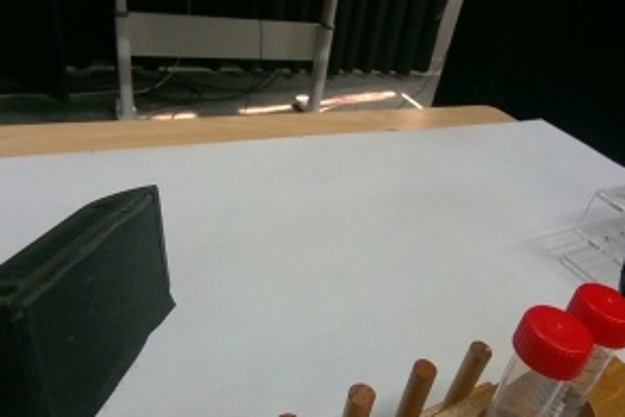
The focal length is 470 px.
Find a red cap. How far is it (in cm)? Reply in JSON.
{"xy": [553, 342], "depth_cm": 13.3}
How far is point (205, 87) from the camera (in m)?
2.077
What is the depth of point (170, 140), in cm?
47.4
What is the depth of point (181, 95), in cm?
194.6
